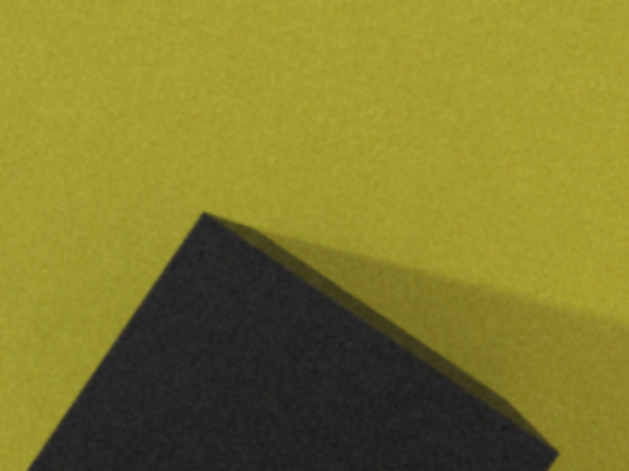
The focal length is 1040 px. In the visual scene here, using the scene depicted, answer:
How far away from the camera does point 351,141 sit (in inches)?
6.24

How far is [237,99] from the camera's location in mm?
160

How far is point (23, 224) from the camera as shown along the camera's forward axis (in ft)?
0.528

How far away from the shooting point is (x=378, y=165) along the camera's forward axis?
0.519ft
